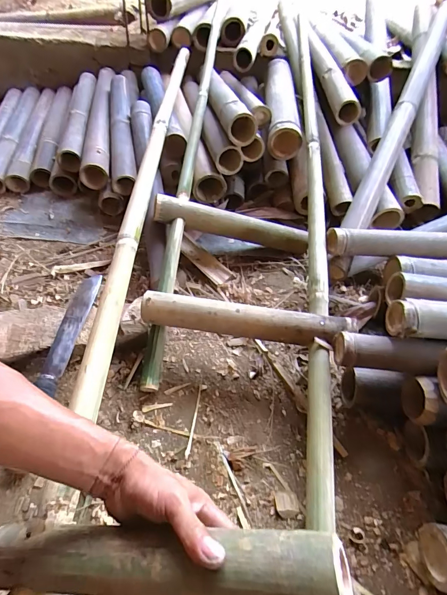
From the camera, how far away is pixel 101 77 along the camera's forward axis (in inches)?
42.60

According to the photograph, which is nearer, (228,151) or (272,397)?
(272,397)

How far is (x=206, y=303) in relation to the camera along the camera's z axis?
573 mm

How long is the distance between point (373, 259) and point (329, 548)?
1.976ft

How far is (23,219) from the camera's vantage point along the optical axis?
32.56 inches

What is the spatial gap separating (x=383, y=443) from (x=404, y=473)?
45mm

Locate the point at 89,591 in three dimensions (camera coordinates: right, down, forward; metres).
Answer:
(-0.122, 0.266, 0.311)

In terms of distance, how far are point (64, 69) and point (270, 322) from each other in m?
1.186

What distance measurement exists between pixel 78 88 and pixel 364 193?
3.136 ft

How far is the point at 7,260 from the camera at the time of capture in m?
0.743

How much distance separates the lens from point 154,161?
0.721 metres

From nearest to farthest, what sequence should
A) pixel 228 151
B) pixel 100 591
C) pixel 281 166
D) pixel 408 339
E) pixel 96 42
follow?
pixel 100 591 < pixel 408 339 < pixel 228 151 < pixel 281 166 < pixel 96 42

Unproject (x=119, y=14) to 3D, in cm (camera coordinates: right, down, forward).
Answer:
(-37.1, -100.6, 121.3)

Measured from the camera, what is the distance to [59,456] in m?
0.309

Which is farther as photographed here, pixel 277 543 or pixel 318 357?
pixel 318 357

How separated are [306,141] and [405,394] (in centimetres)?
61.6

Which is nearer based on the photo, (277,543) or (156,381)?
(277,543)

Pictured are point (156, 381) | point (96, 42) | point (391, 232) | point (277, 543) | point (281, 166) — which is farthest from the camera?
point (96, 42)

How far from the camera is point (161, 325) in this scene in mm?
601

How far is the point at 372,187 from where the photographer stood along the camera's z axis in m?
0.769

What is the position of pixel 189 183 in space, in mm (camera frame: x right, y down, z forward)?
(-76, -254, 773)

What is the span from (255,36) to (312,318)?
109.1 centimetres

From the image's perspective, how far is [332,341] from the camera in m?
0.553
